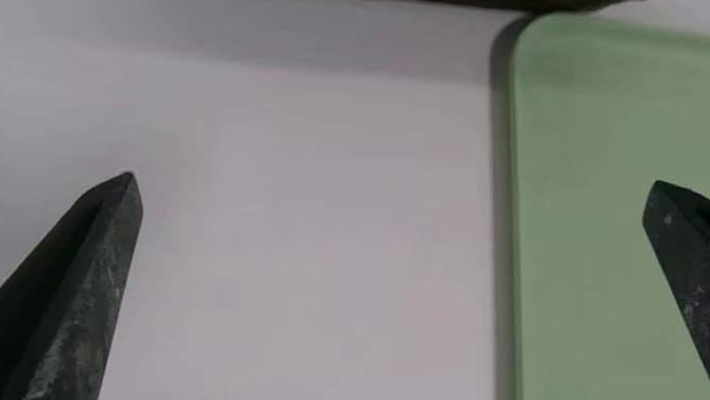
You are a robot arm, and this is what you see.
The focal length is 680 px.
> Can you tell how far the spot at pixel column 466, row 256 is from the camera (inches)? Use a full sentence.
Measured from the camera, the spot at pixel column 466, row 256 is 13.8 inches away.
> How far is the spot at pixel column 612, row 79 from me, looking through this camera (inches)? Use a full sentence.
Seen from the camera, the spot at pixel column 612, row 79 lies at a depth of 15.7 inches.
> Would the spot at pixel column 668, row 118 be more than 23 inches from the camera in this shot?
No.
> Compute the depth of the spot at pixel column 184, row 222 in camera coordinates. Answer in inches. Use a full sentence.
The distance between the lens and the spot at pixel column 184, row 222 is 12.9 inches.
